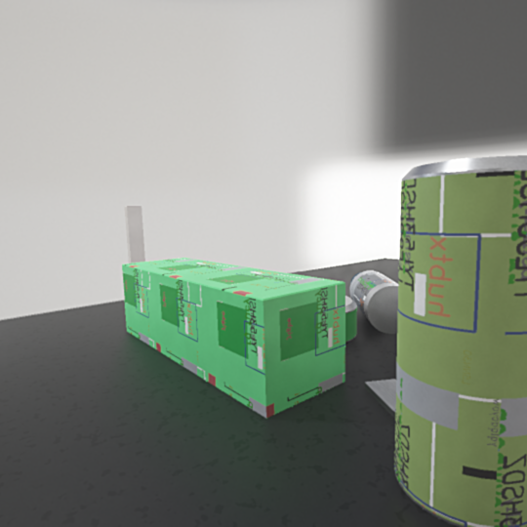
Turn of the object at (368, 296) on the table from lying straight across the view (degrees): 88
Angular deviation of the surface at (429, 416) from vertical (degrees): 0
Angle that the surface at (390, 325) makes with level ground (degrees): 90
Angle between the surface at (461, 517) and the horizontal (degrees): 90
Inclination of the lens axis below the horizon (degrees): 8
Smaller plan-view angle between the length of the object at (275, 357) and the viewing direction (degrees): 39
